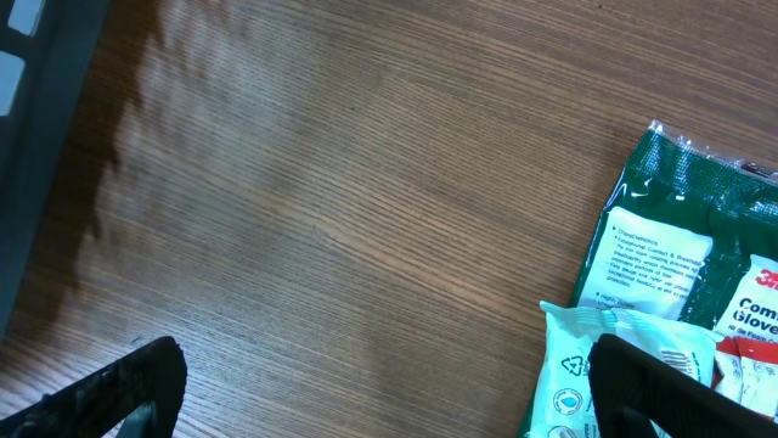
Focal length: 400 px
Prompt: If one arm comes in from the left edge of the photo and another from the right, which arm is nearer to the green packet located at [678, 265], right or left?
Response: right

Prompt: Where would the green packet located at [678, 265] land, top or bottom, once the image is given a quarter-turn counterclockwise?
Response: top

